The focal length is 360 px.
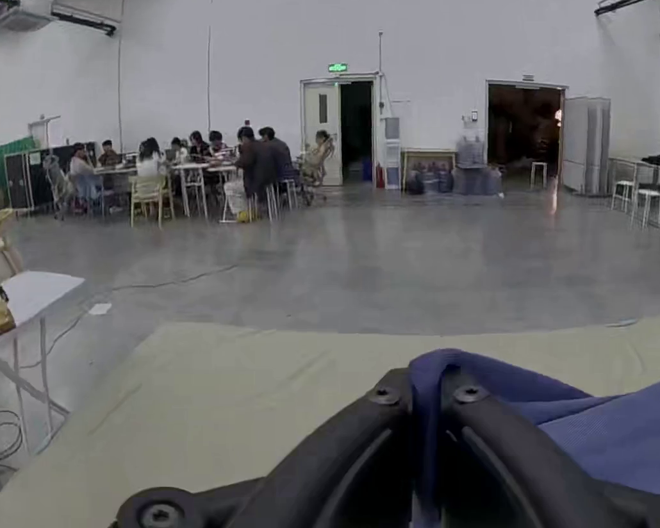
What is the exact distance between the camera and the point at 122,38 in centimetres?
651.2

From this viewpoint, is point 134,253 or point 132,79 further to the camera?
point 132,79

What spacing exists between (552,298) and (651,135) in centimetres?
652.8

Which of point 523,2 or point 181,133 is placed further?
point 181,133

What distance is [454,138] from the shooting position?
20.204 feet

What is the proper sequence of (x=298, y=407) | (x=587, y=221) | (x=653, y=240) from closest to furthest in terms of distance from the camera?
(x=298, y=407)
(x=653, y=240)
(x=587, y=221)

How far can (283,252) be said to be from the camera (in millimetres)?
3643

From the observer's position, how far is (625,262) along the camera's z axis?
2.62m

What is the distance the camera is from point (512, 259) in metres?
3.04

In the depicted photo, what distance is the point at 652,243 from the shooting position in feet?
9.60

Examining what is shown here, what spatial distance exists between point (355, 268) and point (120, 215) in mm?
4583

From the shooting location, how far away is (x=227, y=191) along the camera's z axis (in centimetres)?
456.4

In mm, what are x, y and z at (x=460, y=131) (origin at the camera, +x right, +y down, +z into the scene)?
(2354, -2440, 6091)

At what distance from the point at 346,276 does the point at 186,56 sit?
631.0 cm

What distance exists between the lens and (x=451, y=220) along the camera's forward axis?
14.438ft

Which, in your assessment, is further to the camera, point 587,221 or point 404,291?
point 587,221

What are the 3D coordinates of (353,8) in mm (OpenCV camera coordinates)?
(199, -4659, 5604)

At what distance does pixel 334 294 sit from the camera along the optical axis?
273.1 cm

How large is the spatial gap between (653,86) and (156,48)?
10.80 m

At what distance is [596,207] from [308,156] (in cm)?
461.4

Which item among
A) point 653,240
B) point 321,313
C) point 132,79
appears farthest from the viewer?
point 132,79

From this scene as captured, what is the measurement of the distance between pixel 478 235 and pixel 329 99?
4170 mm

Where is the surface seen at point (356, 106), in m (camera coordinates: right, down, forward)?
(0.418, -2.966, 6.450)
